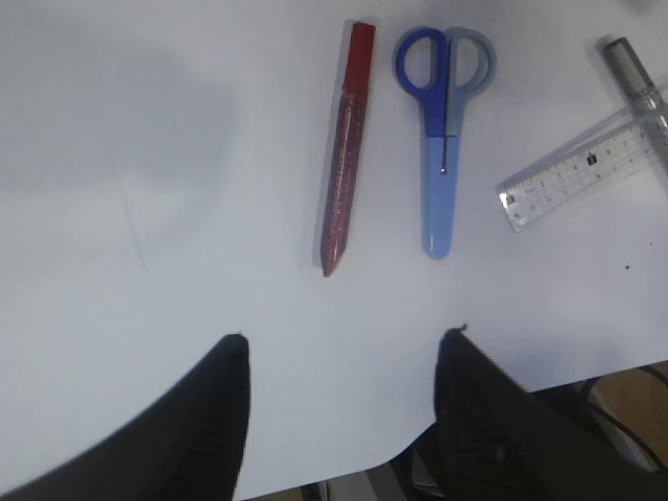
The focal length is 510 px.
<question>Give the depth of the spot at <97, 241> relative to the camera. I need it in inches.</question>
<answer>Approximately 10.4 in</answer>
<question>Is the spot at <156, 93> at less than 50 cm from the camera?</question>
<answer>Yes</answer>
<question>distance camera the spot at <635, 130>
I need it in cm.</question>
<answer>Approximately 29.4 cm</answer>
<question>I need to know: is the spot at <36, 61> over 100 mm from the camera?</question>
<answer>Yes</answer>
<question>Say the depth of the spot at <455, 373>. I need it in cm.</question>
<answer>Approximately 10.3 cm</answer>
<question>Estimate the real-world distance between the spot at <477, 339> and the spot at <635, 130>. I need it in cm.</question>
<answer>Approximately 14.9 cm</answer>
